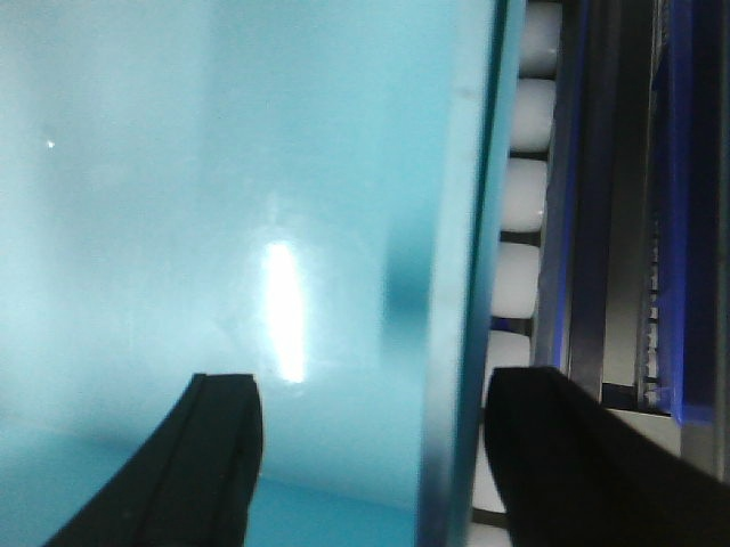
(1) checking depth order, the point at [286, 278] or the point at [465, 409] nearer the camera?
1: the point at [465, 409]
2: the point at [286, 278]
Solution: 1: the point at [465, 409]
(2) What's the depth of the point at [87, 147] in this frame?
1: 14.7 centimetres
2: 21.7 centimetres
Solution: 2: 21.7 centimetres
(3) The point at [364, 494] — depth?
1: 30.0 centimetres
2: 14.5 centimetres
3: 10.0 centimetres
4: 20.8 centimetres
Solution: 4: 20.8 centimetres
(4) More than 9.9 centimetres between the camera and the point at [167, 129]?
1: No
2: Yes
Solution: 2: Yes
